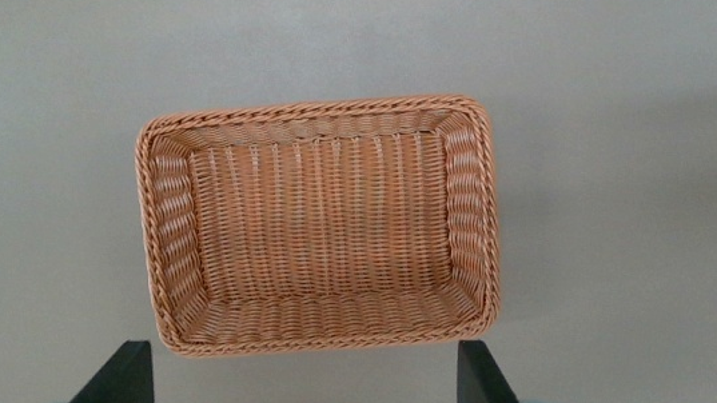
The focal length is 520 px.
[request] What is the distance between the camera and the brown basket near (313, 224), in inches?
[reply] roughly 22.0 in
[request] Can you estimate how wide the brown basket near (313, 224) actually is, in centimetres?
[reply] roughly 23.8 cm
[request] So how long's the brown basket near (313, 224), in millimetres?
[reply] roughly 336 mm
